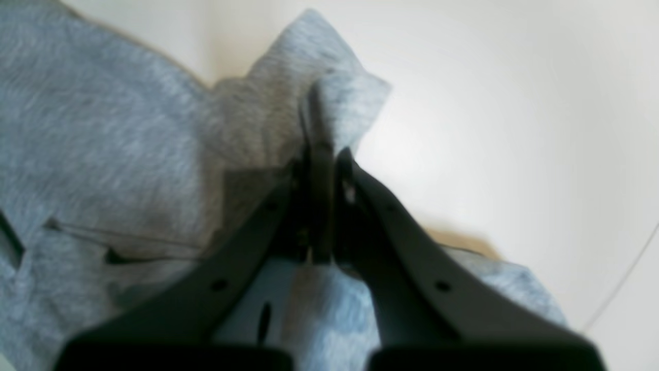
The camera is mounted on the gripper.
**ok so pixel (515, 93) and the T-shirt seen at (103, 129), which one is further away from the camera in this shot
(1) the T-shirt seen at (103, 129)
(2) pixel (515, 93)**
2

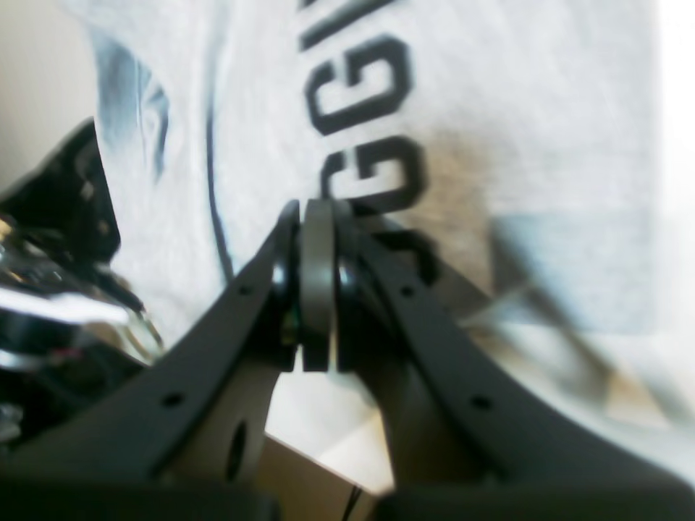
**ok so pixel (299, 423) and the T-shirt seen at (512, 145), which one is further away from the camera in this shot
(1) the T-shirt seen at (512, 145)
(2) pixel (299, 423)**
2

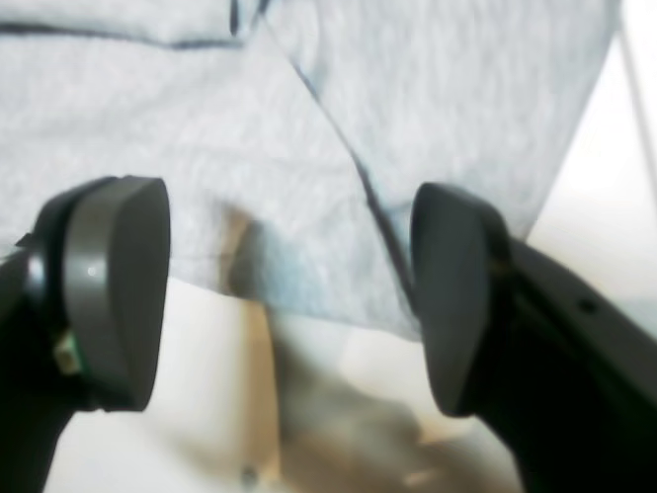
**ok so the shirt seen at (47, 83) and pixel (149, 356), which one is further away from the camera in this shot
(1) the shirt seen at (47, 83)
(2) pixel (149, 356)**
1

